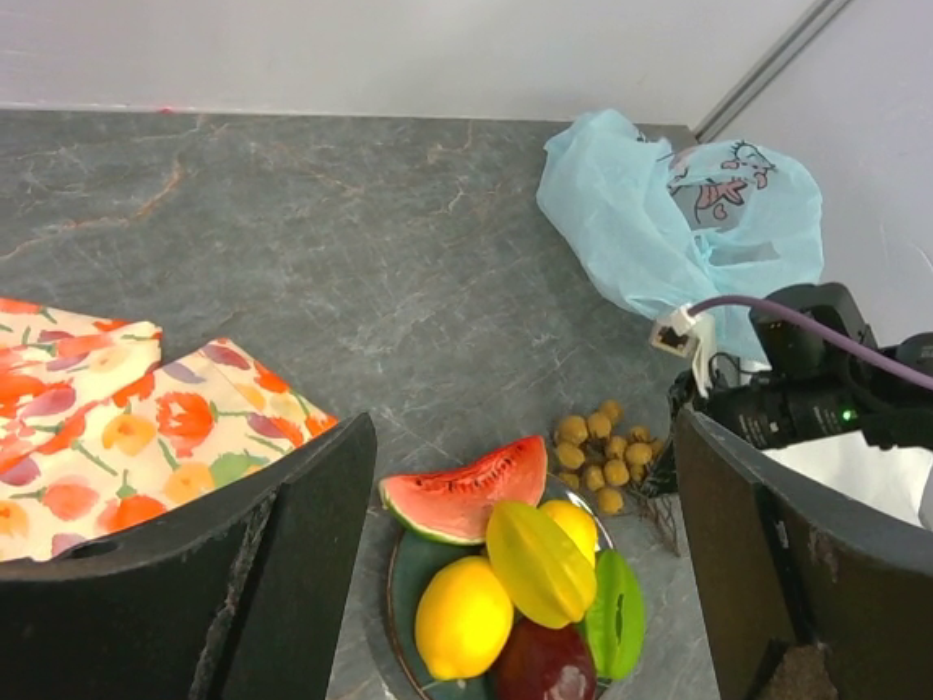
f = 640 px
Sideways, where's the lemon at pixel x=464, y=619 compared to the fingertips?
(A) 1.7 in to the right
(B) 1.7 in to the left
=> B
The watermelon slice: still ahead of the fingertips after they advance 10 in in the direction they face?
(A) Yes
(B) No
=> B
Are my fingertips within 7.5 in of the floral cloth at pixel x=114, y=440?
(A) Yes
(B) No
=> B
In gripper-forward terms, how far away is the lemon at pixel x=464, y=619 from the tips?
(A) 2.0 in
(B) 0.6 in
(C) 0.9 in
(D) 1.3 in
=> A
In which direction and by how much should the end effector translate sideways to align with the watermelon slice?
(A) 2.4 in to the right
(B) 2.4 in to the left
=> B
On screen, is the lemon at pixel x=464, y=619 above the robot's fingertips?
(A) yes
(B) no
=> B
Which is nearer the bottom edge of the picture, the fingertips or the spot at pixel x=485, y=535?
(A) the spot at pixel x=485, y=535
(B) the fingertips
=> A
